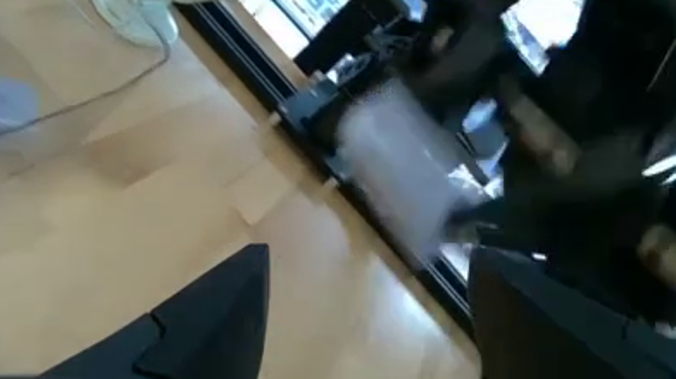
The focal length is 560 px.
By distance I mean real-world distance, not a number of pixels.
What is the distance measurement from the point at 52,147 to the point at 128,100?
4.52 inches

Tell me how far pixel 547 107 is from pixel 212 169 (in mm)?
356

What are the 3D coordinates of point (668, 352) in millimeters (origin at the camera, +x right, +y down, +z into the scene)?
(39, 19, 68)

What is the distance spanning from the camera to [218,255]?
1.583 ft

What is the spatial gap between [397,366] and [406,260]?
186mm

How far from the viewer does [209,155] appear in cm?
56.1

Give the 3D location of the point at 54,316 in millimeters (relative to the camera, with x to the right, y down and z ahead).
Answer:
(-176, 79, 340)

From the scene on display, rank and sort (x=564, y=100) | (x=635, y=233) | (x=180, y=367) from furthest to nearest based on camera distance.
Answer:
(x=564, y=100) → (x=635, y=233) → (x=180, y=367)

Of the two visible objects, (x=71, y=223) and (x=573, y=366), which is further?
(x=71, y=223)

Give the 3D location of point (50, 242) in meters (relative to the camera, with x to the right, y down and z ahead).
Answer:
(-0.194, 0.035, 0.368)

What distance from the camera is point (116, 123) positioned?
0.484m

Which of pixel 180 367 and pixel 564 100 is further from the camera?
pixel 564 100

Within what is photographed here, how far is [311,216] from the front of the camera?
636 mm

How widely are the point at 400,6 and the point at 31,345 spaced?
34.13 inches

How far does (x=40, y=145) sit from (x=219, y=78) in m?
0.293

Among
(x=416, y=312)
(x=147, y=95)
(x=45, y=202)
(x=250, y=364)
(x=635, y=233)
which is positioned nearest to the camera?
(x=250, y=364)

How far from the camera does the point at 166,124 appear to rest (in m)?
0.536

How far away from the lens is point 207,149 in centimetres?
56.4

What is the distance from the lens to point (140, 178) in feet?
1.533

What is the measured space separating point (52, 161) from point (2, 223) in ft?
0.239

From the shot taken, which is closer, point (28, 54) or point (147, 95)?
point (28, 54)

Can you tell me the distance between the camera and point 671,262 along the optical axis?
233mm

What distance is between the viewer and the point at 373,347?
1.877ft
